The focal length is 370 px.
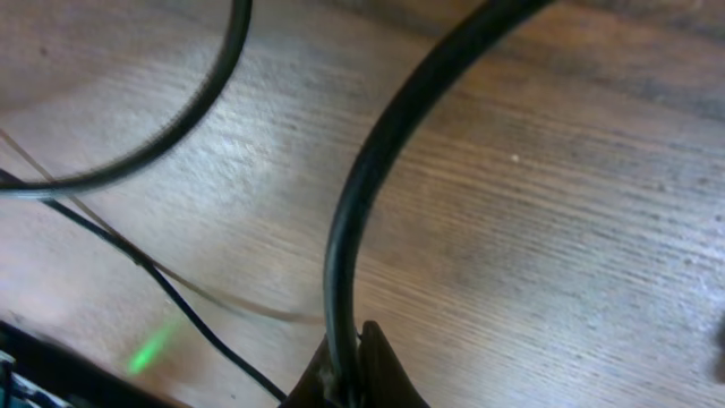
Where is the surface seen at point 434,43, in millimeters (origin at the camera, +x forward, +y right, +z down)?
(70, 14, -31)

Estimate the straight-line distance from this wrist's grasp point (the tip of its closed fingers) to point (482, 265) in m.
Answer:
0.037

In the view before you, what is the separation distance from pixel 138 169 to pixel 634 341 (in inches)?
6.28

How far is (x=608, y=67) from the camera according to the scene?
62mm

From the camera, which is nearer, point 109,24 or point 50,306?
point 109,24

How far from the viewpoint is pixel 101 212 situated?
0.525 feet

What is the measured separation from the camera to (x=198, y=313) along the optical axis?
0.179 m

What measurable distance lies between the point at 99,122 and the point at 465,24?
123mm

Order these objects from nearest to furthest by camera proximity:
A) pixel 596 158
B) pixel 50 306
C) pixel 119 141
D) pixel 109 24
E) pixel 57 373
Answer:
pixel 596 158 → pixel 109 24 → pixel 119 141 → pixel 50 306 → pixel 57 373

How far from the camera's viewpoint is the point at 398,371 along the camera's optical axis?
0.215 ft

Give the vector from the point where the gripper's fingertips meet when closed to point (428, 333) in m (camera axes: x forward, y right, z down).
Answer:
(0.025, 0.023, 0.008)

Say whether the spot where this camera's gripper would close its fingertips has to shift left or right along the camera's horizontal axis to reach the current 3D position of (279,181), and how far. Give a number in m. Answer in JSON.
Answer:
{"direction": "left", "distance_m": 0.023}

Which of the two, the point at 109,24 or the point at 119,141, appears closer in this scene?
the point at 109,24

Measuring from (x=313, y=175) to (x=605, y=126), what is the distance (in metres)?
0.067

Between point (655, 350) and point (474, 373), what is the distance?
52 mm

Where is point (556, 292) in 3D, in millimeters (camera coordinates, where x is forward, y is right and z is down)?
(92, 49, 23)

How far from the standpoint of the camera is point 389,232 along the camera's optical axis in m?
0.102

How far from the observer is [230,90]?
9.6 cm

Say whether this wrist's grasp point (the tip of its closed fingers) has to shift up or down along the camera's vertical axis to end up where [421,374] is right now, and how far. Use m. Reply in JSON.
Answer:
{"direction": "down", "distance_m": 0.028}

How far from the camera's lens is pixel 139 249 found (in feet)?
0.541

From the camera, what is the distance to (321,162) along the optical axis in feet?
0.320

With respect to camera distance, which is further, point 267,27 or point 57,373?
point 57,373

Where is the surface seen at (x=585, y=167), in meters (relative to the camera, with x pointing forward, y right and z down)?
(0.072, 0.045, -0.007)

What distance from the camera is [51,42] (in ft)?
0.367

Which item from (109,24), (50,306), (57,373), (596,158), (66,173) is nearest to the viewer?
(596,158)

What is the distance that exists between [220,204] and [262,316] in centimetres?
5.8

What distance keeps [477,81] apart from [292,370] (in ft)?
0.508
